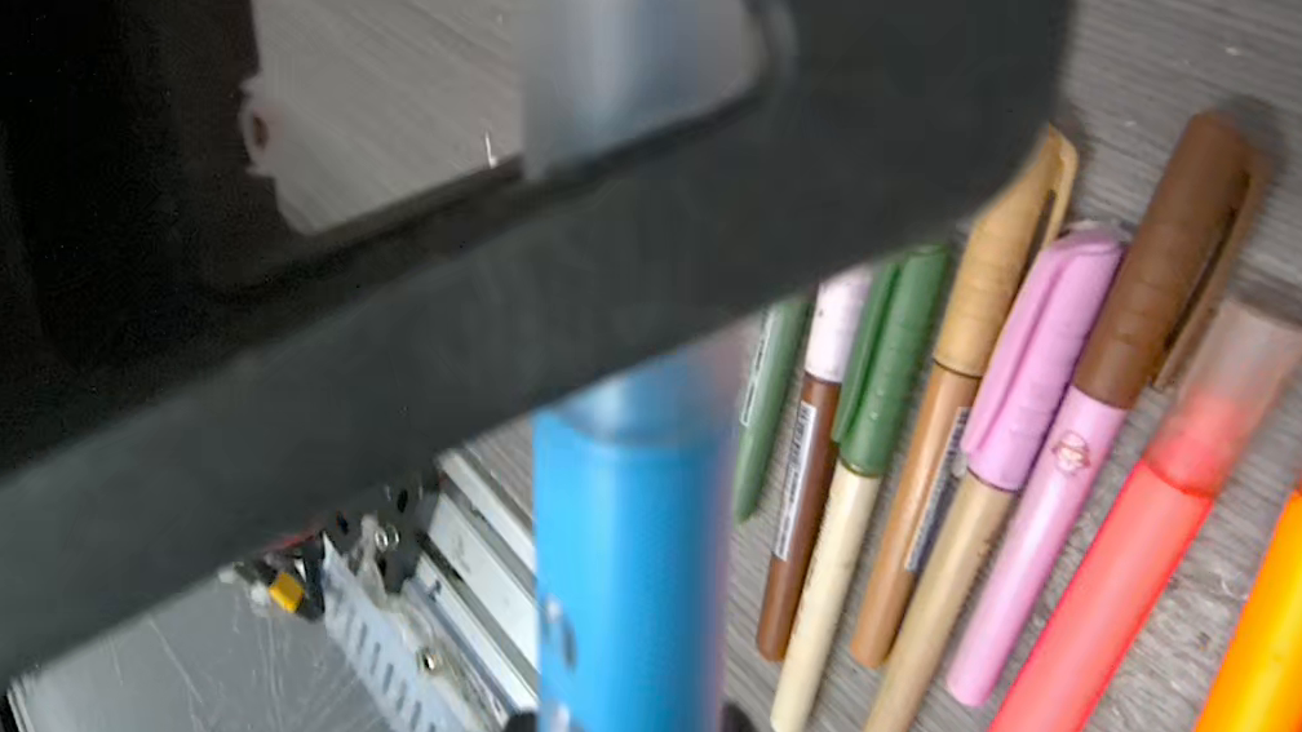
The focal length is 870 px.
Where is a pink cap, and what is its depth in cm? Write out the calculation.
Position in the image: (1068, 280)
Endpoints: (983, 480), (1088, 230)
Size in the image = √((1088 − 983)² + (480 − 230)²) = 271 px
Physical size ≈ 5.8 cm
Distance = focal length × physical size ÷ size in the image = 870 × 5.8 ÷ 271 = 18.6 cm
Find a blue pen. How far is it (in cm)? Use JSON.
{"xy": [612, 711], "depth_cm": 6.6}
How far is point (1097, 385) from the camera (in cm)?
18.5
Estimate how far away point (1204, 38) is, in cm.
17.9
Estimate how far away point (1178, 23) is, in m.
0.182
